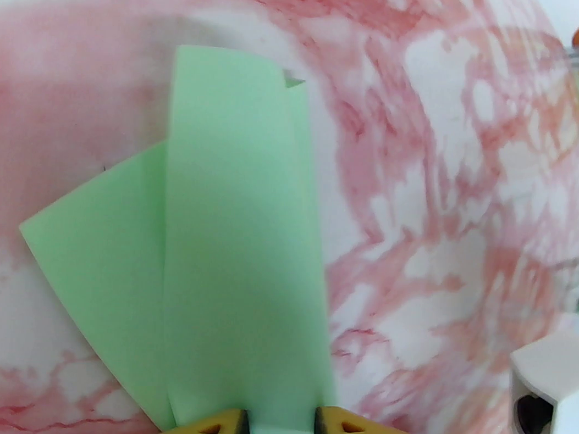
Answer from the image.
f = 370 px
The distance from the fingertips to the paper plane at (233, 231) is 2in.
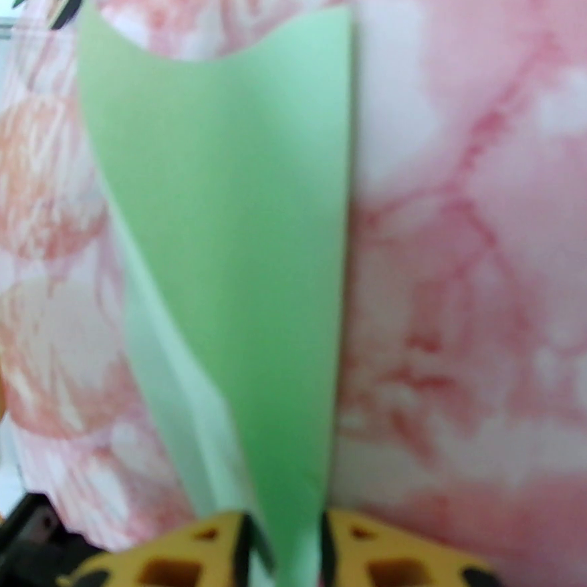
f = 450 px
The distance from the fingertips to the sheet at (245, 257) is 3in.
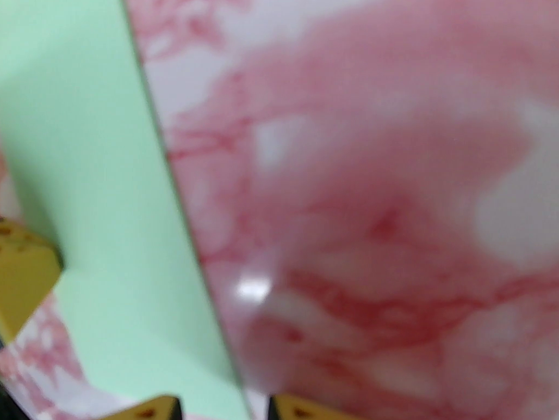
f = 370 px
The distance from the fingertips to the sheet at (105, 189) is 3in.
